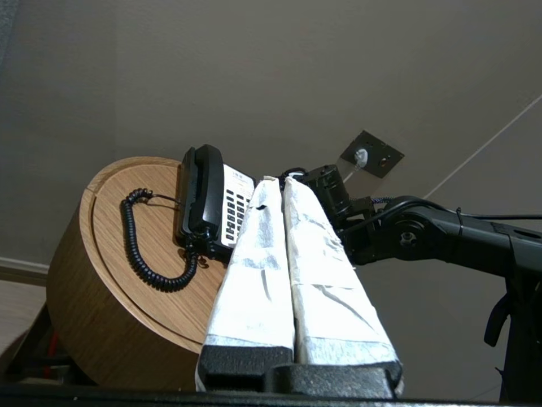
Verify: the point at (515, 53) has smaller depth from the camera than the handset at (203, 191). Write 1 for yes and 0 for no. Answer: 0
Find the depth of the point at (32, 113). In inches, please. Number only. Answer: 26.4
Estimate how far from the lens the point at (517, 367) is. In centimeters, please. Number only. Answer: 41.7
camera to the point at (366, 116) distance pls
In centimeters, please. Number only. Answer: 90.1
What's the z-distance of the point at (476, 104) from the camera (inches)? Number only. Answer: 38.1
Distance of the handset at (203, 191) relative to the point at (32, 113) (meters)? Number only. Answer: 0.390
